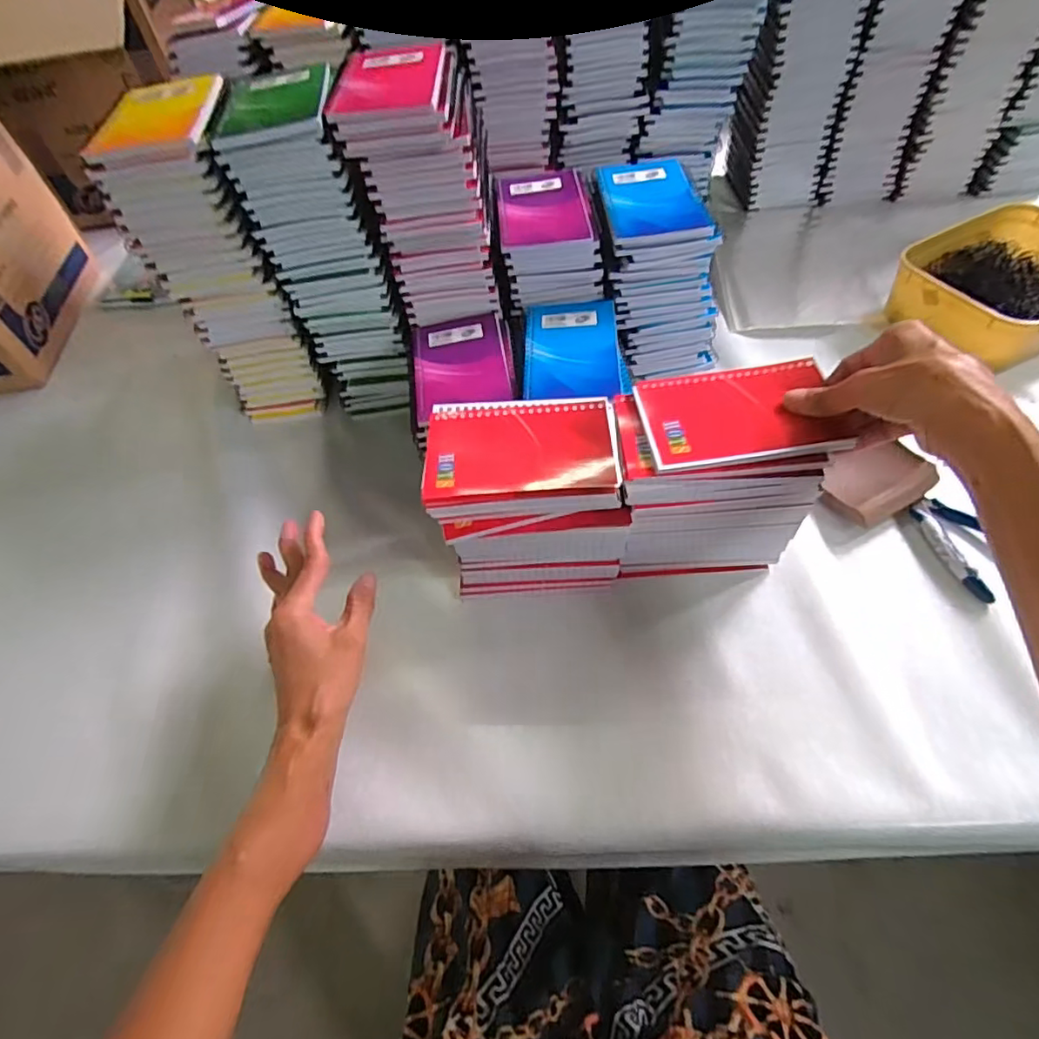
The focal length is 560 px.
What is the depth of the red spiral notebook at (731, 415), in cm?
39.8
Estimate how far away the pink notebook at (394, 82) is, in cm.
44.6
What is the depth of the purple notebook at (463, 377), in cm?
49.7
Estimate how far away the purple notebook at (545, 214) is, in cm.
53.6
